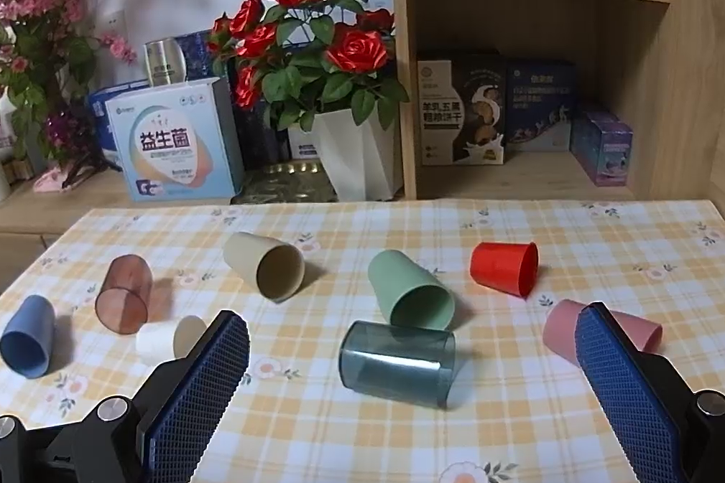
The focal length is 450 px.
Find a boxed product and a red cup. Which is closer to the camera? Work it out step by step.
Boxed product: at (177, 141), depth ~ 78.9 cm
Red cup: at (509, 268), depth ~ 47.9 cm
Depths: 47.9 < 78.9
Answer: red cup
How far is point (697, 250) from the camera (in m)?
0.55
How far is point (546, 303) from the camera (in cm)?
48.7
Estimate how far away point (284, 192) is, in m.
0.85
